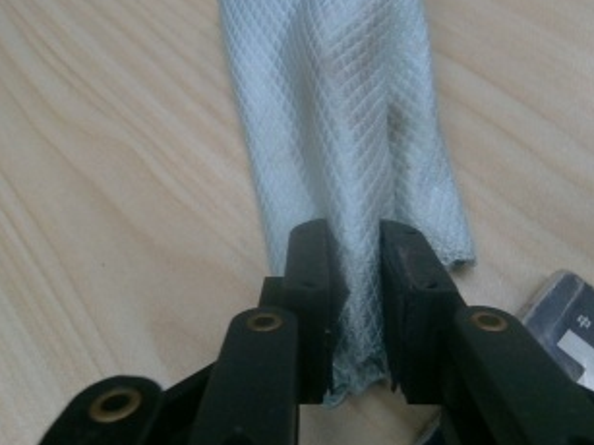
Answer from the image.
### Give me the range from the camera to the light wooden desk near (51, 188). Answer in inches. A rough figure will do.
6 inches

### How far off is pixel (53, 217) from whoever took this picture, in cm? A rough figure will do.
15 centimeters

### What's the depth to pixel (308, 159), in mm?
113 millimeters

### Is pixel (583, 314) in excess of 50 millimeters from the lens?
yes

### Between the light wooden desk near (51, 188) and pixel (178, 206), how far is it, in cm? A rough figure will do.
5 centimeters

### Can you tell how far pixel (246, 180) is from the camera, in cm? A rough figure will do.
14 centimeters

